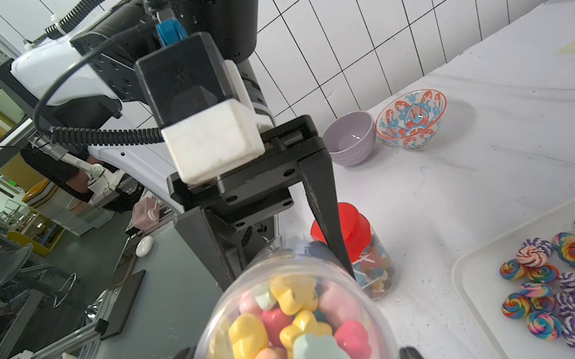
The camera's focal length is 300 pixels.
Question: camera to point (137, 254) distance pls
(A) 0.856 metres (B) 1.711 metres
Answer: A

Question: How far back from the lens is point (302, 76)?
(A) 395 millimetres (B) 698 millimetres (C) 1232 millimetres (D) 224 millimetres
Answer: B

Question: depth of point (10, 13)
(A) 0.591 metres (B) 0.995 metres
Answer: A

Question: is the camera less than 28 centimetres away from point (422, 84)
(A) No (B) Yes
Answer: A

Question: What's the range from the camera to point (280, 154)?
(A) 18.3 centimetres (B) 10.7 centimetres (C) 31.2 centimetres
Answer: A

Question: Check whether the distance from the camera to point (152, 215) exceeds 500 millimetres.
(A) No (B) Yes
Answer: B

